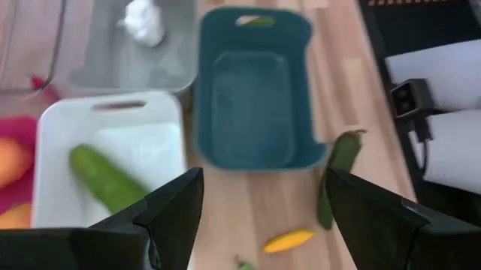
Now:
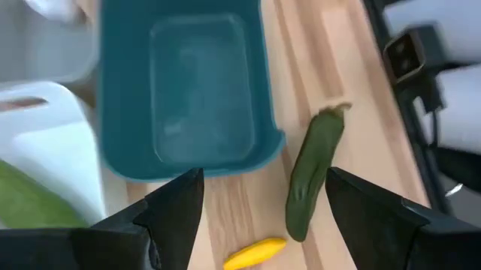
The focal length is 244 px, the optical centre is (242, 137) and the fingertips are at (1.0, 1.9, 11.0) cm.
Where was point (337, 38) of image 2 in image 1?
[353, 80]
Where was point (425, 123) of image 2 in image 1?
[418, 150]
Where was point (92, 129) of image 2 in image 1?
[182, 131]
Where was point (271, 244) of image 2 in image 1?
[303, 234]
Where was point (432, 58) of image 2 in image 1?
[425, 103]
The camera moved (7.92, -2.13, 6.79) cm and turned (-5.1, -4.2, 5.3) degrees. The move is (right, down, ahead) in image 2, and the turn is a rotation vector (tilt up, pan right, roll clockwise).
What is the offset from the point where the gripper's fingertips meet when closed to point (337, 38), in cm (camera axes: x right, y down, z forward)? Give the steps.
Same point in image 1: (353, 80)
Lens distortion: small
With the camera's turn undone = (353, 80) rotated by (5.1, 4.2, -5.3) degrees = (372, 42)
Shift in x = 372 - 337 = 35 px
Pixels from centre = 372 - 242 = 130 px
Depth = (focal length * move right - pixels from centre * move ahead) / shift = (244 * 7.92 - 130 * 6.79) / 35 = (1932.48 - 882.7) / 35 = 1049.78 / 35 = 30.0 cm
Right of the camera = (x - centre x) * depth / focal length = (337 - 242) * 30.0 / 244 = 11.7 cm
Down from the camera = (y - centre y) * depth / focal length = (38 - 137) * 30.0 / 244 = -12.2 cm
From the fingertips = (right, down, depth) - fingertips = (11.7, -12.2, 30.0) - (1.0, 1.9, 11.0) = (10.7, -14.1, 19.0) cm
Would closing now pinch that exact spot? no
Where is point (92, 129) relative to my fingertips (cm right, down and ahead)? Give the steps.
Same point in image 1: (182, 131)
Lens distortion: small
With the camera's turn undone = (182, 131) rotated by (5.1, 4.2, -5.3) degrees = (199, 114)
Shift in x = 199 - 92 = 107 px
Pixels from centre = 199 - 242 = -43 px
Depth = (focal length * move right - pixels from centre * move ahead) / shift = (244 * 7.92 - (-43) * 6.79) / 107 = (1932.48 - (-291.97)) / 107 = 2224.45 / 107 = 20.8 cm
Right of the camera ≈ -13.0 cm
Down from the camera ≈ -0.7 cm
From the fingertips = (right, down, depth) - fingertips = (-13.0, -0.7, 20.8) - (1.0, 1.9, 11.0) = (-14.0, -2.6, 9.8) cm
Would closing now pinch that exact spot? no
